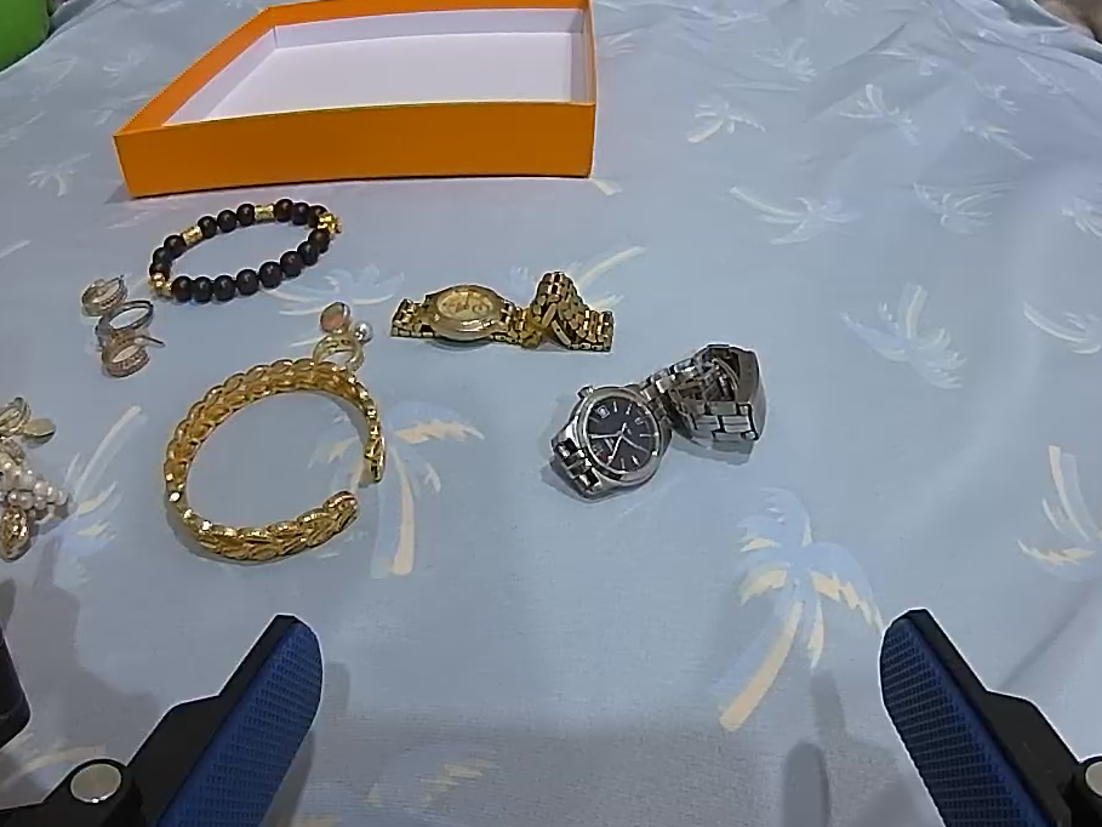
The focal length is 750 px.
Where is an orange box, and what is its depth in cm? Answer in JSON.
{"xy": [475, 81], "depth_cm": 36.3}
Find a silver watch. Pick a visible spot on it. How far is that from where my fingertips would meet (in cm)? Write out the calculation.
Where the fingertips would meet: at (604, 631), depth ≈ 12.9 cm
Silver watch: at (610, 443), depth ≈ 17.7 cm
Forward = object depth − fingertip depth = 17.7 − 12.9 = 4.8 cm
Right of the fingertips ≈ 0.2 cm
Down from the fingertips ≈ -3.2 cm
Total distance = √(forward² + right² + down²) = √(4.8² + 0.2² + (-3.2)²) = 5.8 cm
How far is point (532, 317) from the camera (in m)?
0.209
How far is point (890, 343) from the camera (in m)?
0.221
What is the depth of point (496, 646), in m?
0.146
